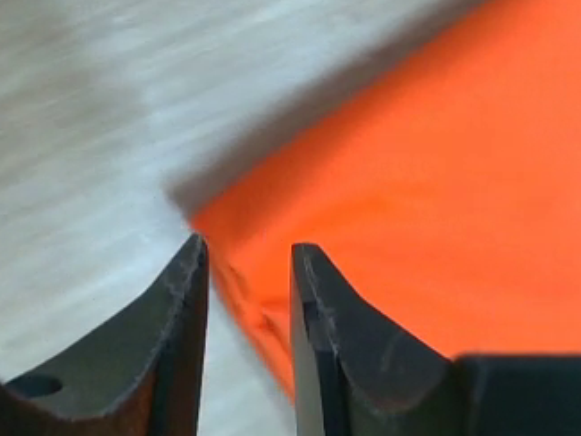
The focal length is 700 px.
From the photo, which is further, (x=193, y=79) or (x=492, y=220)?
(x=492, y=220)

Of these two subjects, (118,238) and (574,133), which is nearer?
(118,238)

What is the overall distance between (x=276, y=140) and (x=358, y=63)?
0.042 meters

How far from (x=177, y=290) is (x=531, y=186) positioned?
19.3cm

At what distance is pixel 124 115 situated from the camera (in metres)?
0.229

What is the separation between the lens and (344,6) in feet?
0.817

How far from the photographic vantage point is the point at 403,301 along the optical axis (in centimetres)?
26.0

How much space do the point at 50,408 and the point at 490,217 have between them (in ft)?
0.785

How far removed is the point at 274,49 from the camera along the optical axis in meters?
0.243

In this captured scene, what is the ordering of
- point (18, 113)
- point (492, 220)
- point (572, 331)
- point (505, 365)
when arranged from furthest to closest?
1. point (572, 331)
2. point (492, 220)
3. point (18, 113)
4. point (505, 365)

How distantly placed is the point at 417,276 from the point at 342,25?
0.095 m

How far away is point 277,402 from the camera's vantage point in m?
0.285

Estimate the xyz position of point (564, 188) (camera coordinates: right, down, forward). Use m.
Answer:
(0.106, -0.012, 0.274)

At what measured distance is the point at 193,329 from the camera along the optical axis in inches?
4.21

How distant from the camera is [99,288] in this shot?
24.3 centimetres

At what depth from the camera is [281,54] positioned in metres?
0.245

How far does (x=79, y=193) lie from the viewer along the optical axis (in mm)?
231

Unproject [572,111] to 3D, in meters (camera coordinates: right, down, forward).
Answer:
(0.108, -0.041, 0.269)

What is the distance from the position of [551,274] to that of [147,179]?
16.2 cm

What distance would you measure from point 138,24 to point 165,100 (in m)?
0.027

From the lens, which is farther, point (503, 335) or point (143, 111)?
point (503, 335)

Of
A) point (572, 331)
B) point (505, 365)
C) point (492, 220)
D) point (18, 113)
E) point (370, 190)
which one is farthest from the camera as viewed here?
point (572, 331)

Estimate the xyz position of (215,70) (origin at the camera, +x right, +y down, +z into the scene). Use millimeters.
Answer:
(-26, -51, 237)
